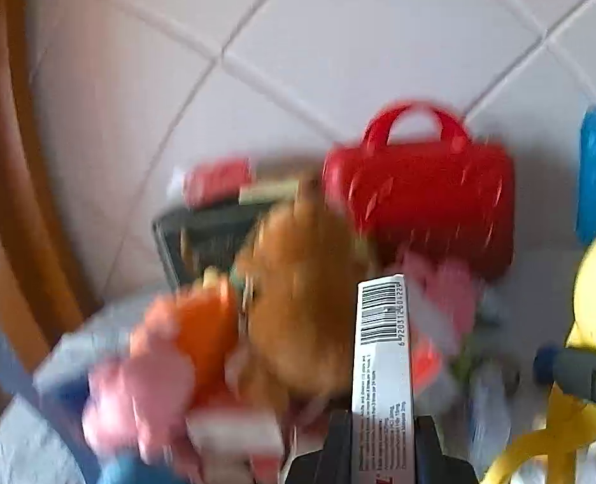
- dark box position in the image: <195, 245>
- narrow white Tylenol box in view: yes
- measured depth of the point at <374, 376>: 0.11 metres
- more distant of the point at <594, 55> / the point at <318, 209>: the point at <594, 55>
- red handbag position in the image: <423, 201>
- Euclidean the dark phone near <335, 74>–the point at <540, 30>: dark phone not found
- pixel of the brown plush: <304, 290>
